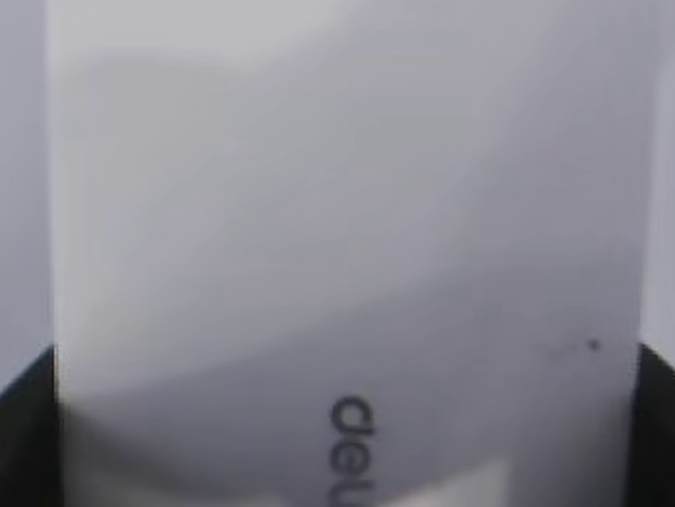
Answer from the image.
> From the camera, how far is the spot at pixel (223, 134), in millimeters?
93mm
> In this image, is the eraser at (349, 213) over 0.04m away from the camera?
Yes
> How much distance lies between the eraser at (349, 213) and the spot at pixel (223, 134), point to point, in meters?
0.015m
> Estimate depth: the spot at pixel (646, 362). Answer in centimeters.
10.6cm
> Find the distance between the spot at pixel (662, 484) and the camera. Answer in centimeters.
9.3cm
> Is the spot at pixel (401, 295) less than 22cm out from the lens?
Yes
